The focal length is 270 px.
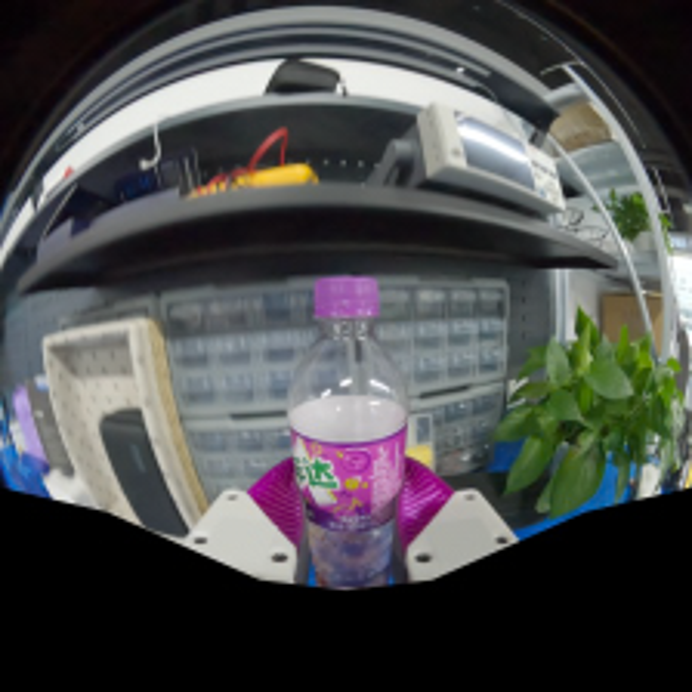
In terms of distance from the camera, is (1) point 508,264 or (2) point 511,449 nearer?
(2) point 511,449

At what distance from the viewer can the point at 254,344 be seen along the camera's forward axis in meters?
0.348

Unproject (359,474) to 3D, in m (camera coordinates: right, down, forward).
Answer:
(0.005, 0.050, 0.096)

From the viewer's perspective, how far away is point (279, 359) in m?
0.358

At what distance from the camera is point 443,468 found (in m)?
0.443

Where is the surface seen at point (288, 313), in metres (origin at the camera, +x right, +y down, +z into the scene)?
(-0.077, -0.042, 0.352)

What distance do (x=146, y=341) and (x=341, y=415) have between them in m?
0.281

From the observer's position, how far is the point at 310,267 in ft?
1.681

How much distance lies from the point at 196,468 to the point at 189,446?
4.2 centimetres

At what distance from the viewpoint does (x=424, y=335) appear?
1.297 feet

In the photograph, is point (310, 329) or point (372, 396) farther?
point (310, 329)

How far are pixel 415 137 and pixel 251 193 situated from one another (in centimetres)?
17.8

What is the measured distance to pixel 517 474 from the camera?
27.8cm

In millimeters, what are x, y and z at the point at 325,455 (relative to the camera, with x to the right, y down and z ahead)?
(-8, 41, 95)

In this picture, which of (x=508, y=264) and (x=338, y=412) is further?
(x=508, y=264)

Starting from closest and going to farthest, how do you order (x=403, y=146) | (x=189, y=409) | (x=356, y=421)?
(x=356, y=421), (x=403, y=146), (x=189, y=409)

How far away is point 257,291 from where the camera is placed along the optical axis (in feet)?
1.108

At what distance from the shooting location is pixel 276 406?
36.6 cm

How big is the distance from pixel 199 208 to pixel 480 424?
53.2cm

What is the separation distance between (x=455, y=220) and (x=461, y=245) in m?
0.204

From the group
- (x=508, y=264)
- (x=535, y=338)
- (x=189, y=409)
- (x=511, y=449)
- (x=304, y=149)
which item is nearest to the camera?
(x=189, y=409)

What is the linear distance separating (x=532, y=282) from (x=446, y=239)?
17.71 inches

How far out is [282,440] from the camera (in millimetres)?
377
